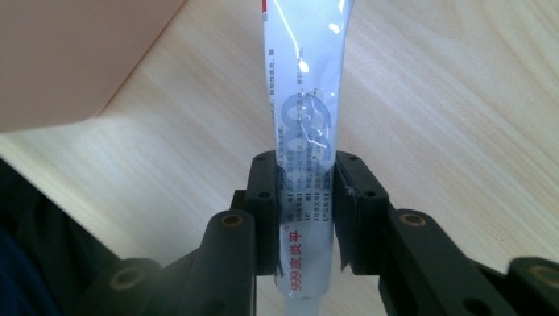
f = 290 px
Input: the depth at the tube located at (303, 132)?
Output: The camera is 3.4 in from the tube located at (303, 132).
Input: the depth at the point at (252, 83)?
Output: The camera is 6.4 in from the point at (252, 83).
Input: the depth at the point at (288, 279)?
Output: The camera is 4.1 in from the point at (288, 279).
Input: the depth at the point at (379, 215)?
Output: The camera is 3.0 in from the point at (379, 215).
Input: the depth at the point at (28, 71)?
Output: The camera is 4.1 in from the point at (28, 71).
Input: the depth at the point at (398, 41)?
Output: The camera is 5.9 in from the point at (398, 41).
